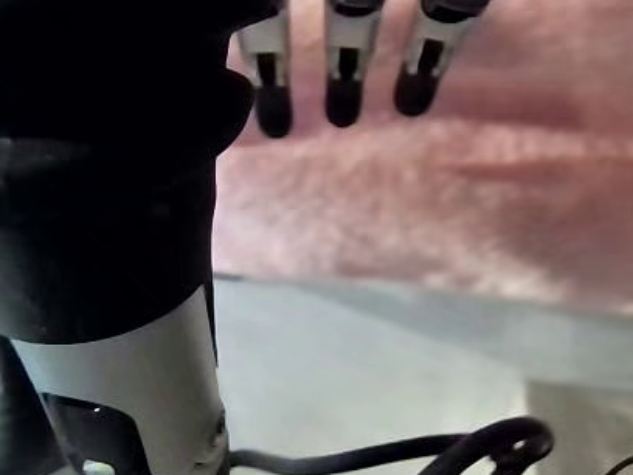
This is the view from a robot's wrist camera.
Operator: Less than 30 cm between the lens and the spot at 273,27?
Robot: Yep.
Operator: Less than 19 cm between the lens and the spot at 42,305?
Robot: Yep.
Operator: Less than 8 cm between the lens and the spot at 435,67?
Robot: Nope.
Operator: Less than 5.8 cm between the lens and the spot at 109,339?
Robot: Nope.
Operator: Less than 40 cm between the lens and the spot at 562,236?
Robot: Yep.
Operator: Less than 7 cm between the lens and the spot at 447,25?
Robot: Nope.
